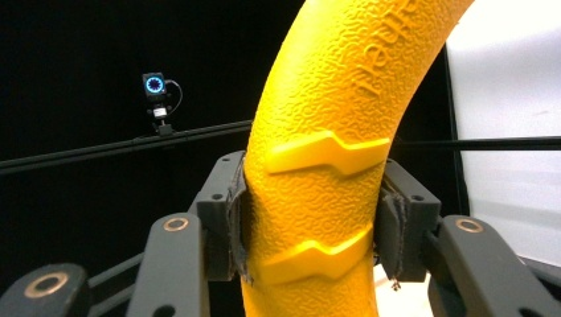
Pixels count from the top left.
Input: What's the depth of the spot at pixel (356, 157) in this frame?
Output: 7.2 cm
Input: The spot at pixel (62, 119) vs the spot at pixel (363, 184): is the first one nearer the camera? (yes/no)
Output: no
Input: Can you tell how far the spot at pixel (237, 173) is from the camera?
Output: 8.8 cm
Input: Depth to the spot at pixel (115, 35), please.
Output: 101.0 cm
Input: What depth would a depth sensor at the camera report for the spot at pixel (230, 87)?
Output: 120.9 cm
Input: I'm wondering how far the spot at pixel (237, 173) is from the spot at pixel (180, 119).
Output: 111.9 cm
Input: Depth of the spot at pixel (180, 119) from the viewer?
Output: 112.9 cm
